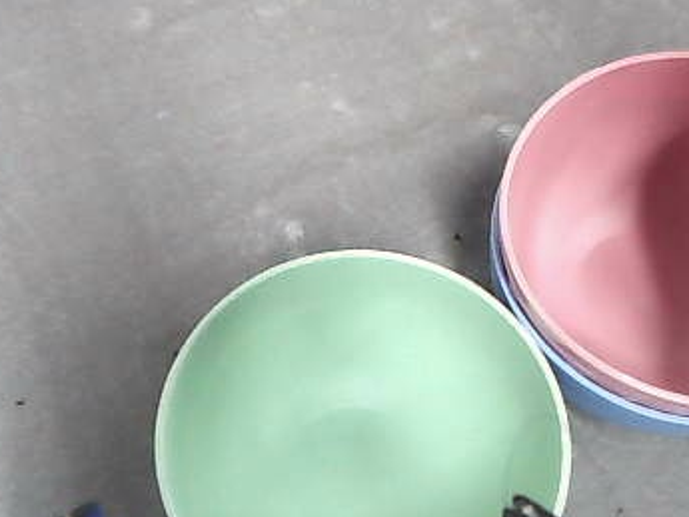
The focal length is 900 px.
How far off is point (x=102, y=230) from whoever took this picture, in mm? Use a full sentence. The camera depth at point (x=102, y=230) is 449 millimeters.
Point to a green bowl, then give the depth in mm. (x=364, y=446), 392 millimeters
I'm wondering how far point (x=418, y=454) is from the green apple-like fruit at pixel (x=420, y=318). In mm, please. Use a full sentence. This image doesn't seem to have a green apple-like fruit in it.
